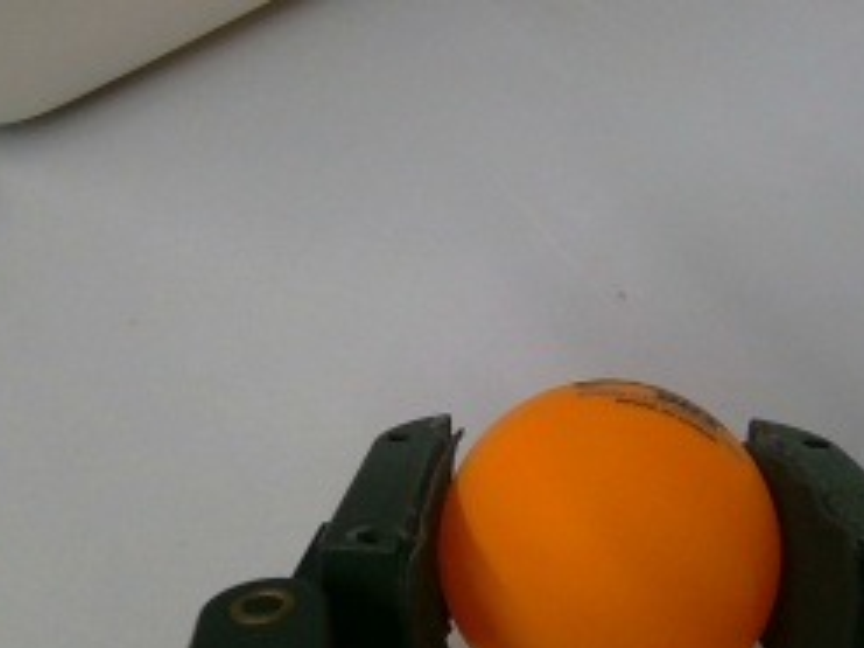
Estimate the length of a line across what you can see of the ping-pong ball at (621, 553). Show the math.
Real size ≈ 3.3 cm
Edges: (442, 553), (778, 553)
Apparent size = 778 - 442 = 336 px
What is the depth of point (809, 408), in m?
0.14
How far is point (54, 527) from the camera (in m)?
0.15
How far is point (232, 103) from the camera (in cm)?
19.4
